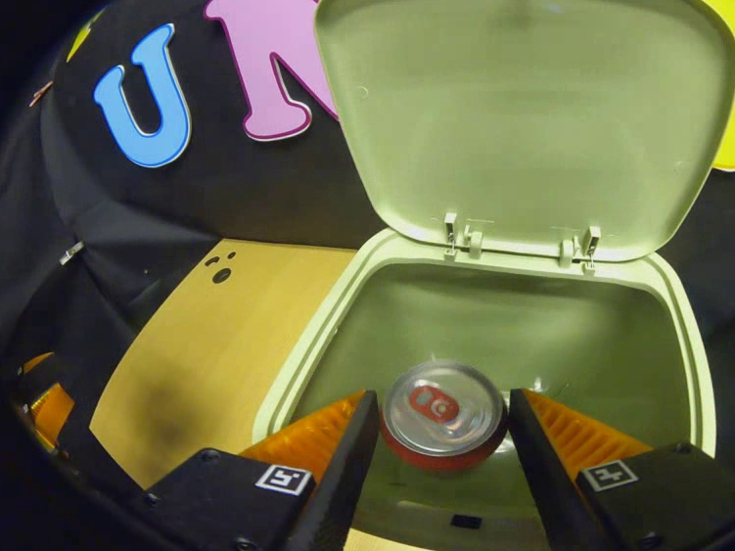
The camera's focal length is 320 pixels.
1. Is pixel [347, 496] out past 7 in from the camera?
no
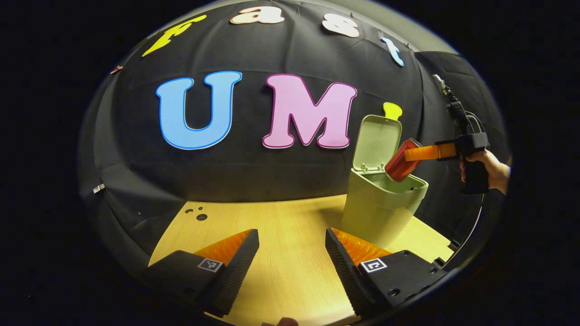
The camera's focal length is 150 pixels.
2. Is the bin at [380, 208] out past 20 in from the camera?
no
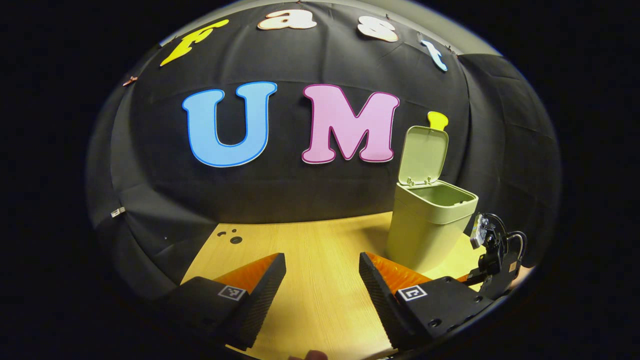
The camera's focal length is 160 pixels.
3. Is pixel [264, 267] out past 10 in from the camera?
no
